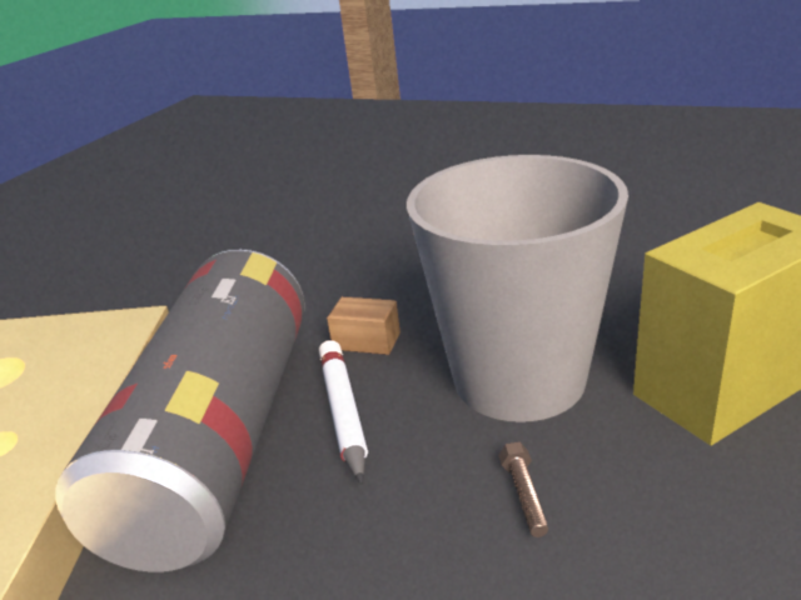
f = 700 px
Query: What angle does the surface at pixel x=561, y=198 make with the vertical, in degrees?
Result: 8°
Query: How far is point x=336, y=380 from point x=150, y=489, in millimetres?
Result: 101 mm
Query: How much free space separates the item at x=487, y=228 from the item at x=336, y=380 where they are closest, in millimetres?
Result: 42 mm
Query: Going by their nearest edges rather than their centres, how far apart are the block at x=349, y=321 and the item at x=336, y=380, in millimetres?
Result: 3 mm
